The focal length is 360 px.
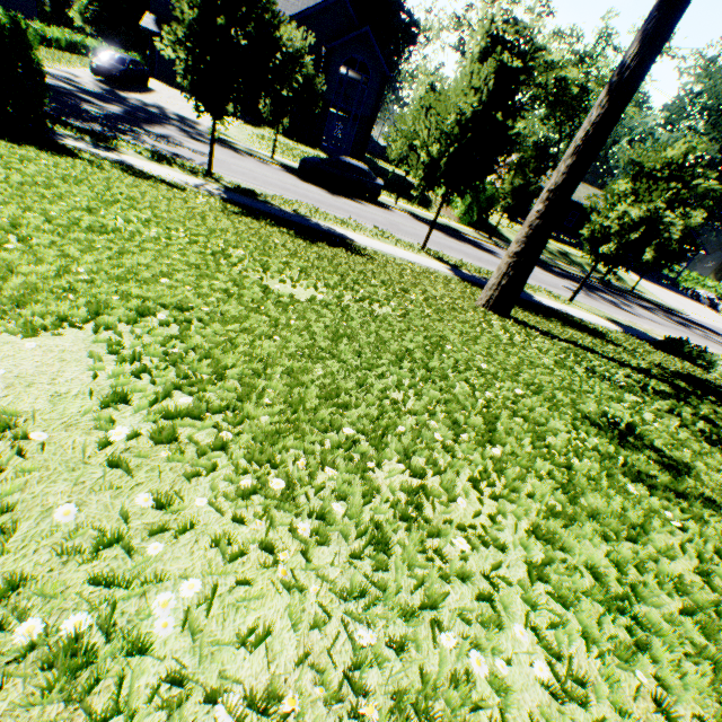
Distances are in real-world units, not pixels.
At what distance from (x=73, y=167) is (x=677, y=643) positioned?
433 inches

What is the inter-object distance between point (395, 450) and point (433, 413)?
718mm

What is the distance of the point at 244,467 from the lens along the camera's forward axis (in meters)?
1.90

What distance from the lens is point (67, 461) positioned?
168cm

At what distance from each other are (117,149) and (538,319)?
13.7 m

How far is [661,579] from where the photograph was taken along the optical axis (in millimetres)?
2203

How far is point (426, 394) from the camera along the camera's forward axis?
3.44 m

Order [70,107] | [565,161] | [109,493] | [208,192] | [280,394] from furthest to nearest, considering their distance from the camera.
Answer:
[70,107] → [208,192] → [565,161] → [280,394] → [109,493]

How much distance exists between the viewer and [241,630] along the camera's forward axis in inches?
52.5

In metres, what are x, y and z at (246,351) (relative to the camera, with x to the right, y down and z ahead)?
(-0.94, -0.08, 2.98)

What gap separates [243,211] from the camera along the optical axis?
9.92m

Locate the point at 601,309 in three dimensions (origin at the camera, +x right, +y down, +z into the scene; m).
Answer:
(11.52, -2.45, 17.27)

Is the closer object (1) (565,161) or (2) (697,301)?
(1) (565,161)

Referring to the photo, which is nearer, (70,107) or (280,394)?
(280,394)

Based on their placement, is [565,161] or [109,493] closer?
[109,493]

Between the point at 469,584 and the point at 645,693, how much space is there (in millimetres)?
804

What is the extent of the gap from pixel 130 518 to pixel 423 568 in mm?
1366

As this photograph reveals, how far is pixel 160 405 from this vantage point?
2182 millimetres

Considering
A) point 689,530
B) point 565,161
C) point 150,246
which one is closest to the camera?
point 689,530

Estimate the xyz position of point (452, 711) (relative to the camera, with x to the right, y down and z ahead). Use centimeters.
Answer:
(33, 126, 130)

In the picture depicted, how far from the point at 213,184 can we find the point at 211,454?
12159 mm

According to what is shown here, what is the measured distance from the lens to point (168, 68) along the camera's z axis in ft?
107

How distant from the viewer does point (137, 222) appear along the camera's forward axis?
5352 millimetres
